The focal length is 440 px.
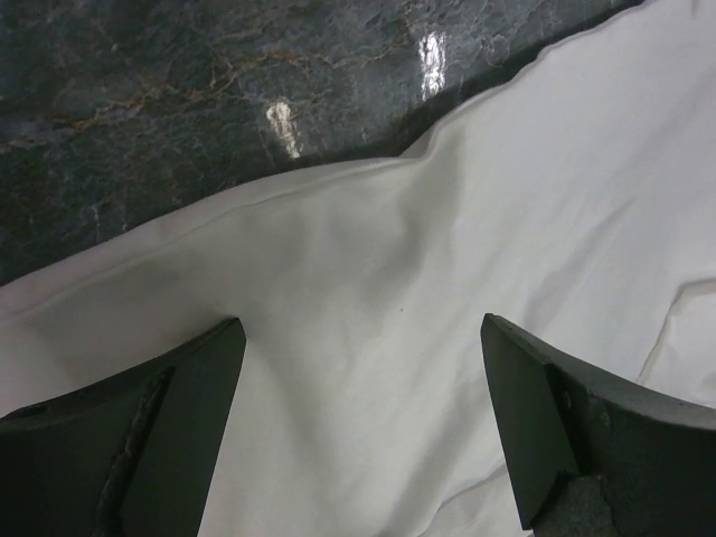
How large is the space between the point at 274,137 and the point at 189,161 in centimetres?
2.5

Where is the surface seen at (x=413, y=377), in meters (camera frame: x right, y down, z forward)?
(0.023, 0.050, 0.205)

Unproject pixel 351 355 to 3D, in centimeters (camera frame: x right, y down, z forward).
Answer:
(-0.5, 3.5, 18.0)

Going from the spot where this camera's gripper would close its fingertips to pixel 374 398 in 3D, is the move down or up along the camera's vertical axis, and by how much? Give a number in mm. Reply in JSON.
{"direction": "down", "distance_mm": 40}

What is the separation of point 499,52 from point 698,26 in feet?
0.367

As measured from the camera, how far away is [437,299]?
0.619ft

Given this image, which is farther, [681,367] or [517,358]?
[681,367]

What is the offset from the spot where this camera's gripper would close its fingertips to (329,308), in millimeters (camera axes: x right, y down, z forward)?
(-11, -4, 15)

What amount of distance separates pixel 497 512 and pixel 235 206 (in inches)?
12.07

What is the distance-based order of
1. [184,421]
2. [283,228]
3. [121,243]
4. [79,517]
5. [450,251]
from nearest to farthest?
1. [79,517]
2. [184,421]
3. [121,243]
4. [283,228]
5. [450,251]

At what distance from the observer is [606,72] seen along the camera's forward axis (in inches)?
6.99

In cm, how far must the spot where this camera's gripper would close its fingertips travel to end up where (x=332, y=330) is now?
2.4

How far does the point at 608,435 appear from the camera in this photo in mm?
71

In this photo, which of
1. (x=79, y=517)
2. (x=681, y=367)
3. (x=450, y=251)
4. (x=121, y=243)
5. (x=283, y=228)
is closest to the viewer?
(x=79, y=517)

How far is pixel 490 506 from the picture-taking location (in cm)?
30.9

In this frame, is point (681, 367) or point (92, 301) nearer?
point (92, 301)

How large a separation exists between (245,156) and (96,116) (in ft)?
0.124

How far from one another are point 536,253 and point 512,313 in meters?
0.033

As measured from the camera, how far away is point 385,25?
0.429 ft

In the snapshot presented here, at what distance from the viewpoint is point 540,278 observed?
0.707ft

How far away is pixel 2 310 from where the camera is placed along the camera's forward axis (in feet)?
0.376

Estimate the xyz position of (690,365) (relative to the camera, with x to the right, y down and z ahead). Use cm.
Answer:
(28.8, 8.4, 38.3)

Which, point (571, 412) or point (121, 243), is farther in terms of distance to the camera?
point (121, 243)

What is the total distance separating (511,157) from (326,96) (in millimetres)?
81

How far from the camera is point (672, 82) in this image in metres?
0.201

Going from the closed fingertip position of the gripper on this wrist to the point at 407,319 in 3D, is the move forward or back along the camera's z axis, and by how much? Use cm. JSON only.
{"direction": "forward", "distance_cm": 3.6}

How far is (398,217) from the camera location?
160 millimetres
